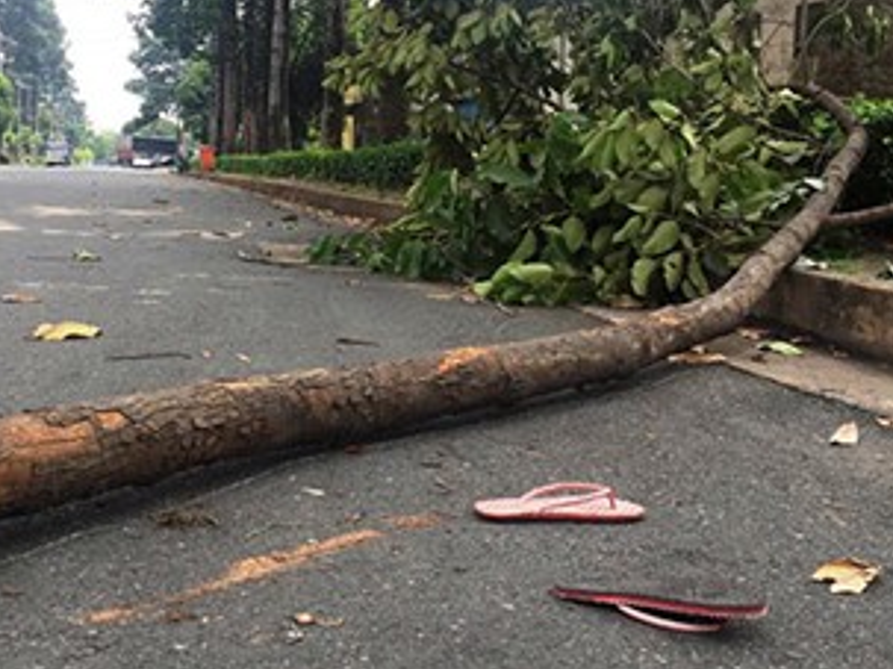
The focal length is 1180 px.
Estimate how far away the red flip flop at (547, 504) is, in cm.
255.1
